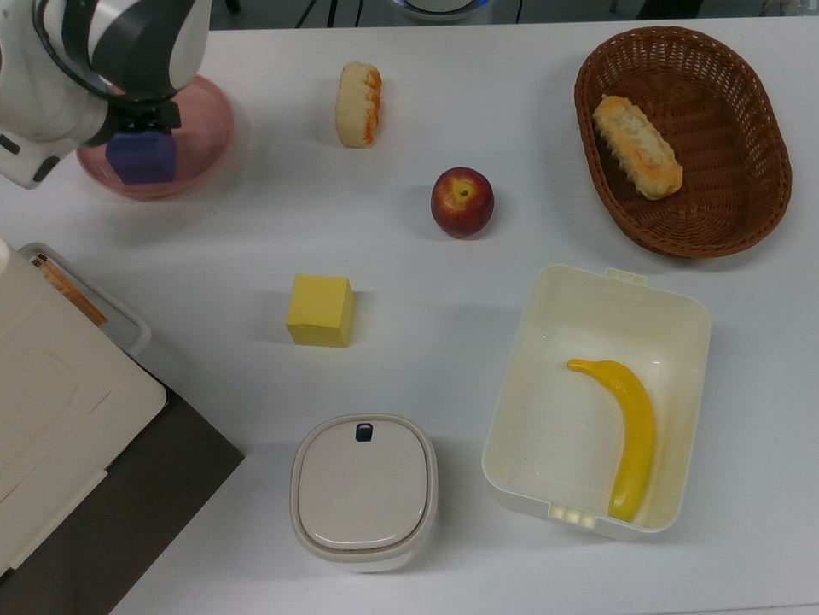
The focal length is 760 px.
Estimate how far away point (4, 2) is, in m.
0.58
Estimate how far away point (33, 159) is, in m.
0.71
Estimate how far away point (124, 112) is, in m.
0.80
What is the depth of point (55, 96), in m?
0.64
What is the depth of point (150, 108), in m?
0.81
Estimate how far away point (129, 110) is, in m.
0.81
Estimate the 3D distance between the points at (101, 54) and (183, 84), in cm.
6.7
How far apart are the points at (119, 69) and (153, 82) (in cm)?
2.6
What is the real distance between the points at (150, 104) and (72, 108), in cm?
13.7
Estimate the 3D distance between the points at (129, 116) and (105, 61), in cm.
20.6
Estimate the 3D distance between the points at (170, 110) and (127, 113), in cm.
4.8
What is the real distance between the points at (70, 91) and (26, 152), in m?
0.09
